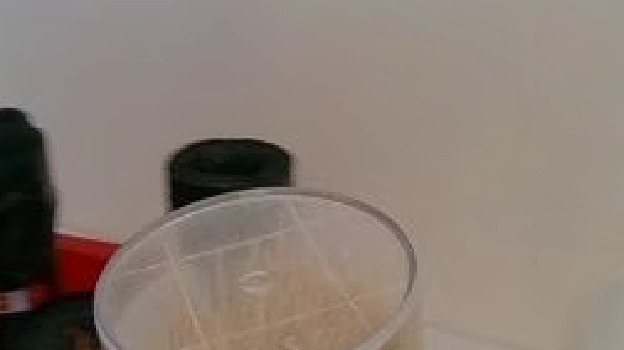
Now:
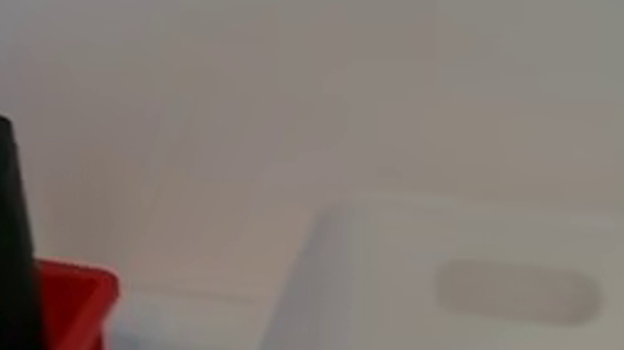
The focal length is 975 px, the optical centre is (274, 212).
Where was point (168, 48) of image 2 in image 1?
[438, 62]
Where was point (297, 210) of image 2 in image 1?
[550, 252]
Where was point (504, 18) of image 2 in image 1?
out of view
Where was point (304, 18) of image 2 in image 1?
[603, 49]
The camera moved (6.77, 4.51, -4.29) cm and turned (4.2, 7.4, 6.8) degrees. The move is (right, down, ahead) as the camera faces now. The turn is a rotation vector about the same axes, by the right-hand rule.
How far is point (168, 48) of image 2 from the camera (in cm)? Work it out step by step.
In image 1: (438, 62)
Lens distortion: small
With the camera's turn undone = (438, 62) rotated by (-4.2, -7.4, -6.8) degrees = (296, 125)
Disparity in x = 296 − 168 = 128 px
Pixels from centre = 296 − 274 = 22 px
Depth = (focal length × move right − pixels from centre × move ahead) ÷ disparity = (975 × 6.77 − 22 × (-4.29)) ÷ 128 = (6600.75 − (-94.38)) ÷ 128 = 6695.13 ÷ 128 = 52.3 cm
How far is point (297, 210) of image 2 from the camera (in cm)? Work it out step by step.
In image 1: (550, 252)
Lens distortion: small
With the camera's turn undone = (550, 252) rotated by (-4.2, -7.4, -6.8) degrees = (426, 297)
Disparity in x = 426 − 297 = 129 px
Pixels from centre = 426 − 274 = 152 px
Depth = (focal length × move right − pixels from centre × move ahead) ÷ disparity = (975 × 6.77 − 152 × (-4.29)) ÷ 129 = (6600.75 − (-652.08)) ÷ 129 = 7252.83 ÷ 129 = 56.2 cm
